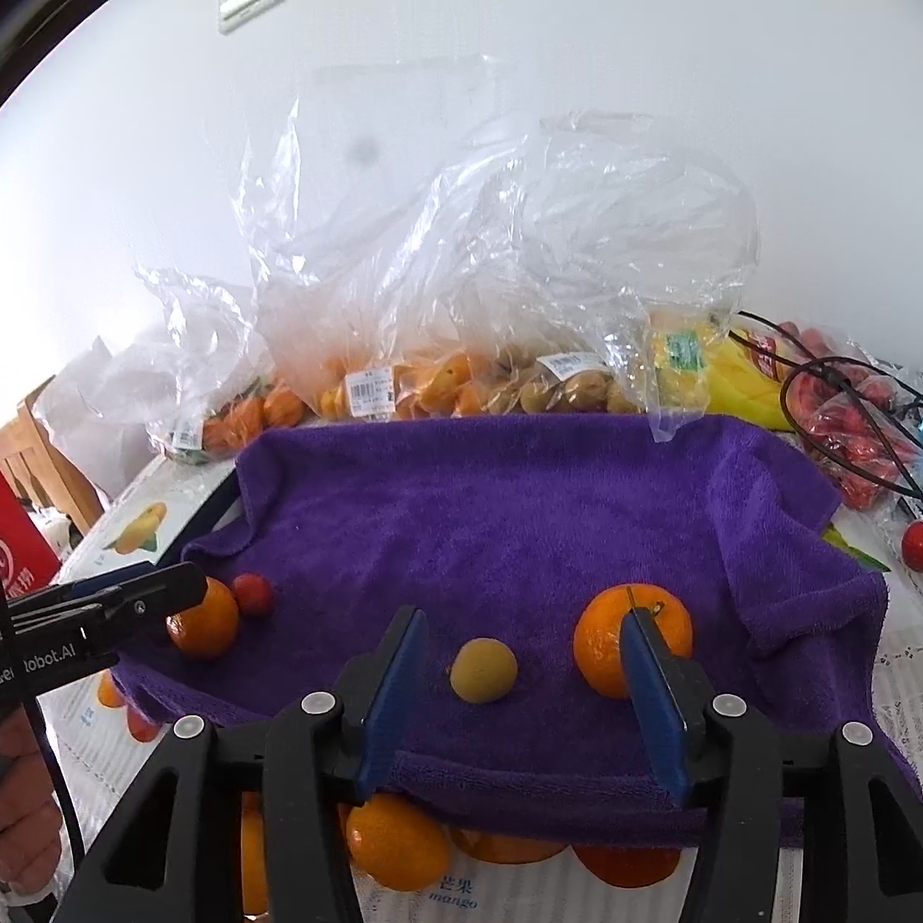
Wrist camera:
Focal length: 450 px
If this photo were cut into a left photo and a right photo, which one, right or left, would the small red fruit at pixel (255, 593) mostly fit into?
left
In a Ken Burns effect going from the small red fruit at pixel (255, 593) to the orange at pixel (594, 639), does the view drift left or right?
right
